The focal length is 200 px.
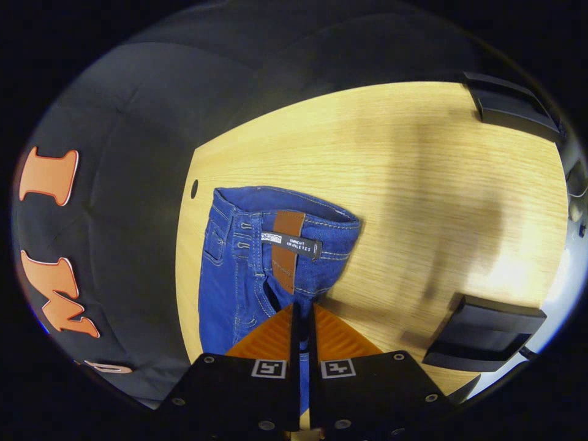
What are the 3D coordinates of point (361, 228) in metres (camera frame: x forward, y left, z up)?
(0.154, -0.055, -0.007)

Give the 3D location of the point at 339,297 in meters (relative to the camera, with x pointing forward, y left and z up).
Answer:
(0.159, -0.040, -0.078)

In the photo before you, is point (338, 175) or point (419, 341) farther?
point (338, 175)

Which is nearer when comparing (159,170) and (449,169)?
(449,169)

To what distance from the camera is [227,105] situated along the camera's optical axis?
52.2 cm

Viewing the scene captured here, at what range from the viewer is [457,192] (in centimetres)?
10.2

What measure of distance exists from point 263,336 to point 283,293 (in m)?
0.071

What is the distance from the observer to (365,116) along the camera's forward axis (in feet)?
0.523

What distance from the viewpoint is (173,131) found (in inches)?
19.15

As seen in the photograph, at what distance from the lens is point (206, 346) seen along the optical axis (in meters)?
0.326

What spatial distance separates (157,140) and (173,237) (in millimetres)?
372

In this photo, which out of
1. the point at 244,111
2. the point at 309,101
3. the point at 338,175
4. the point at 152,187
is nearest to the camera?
the point at 338,175

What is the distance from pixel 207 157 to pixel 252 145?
0.216 meters

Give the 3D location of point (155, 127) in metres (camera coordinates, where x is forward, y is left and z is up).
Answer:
(0.431, 0.435, 0.334)

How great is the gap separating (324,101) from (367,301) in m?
0.248

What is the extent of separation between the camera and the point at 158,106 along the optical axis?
395mm

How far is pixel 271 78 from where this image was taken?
480 millimetres

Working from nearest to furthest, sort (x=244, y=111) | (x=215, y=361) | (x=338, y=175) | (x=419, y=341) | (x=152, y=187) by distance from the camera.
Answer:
(x=215, y=361) < (x=419, y=341) < (x=338, y=175) < (x=152, y=187) < (x=244, y=111)

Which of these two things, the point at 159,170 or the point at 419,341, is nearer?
the point at 419,341

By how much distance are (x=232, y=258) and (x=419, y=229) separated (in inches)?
8.81

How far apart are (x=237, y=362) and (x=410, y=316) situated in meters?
0.125

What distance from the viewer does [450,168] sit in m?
0.106

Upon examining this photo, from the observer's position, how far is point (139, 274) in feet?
1.570
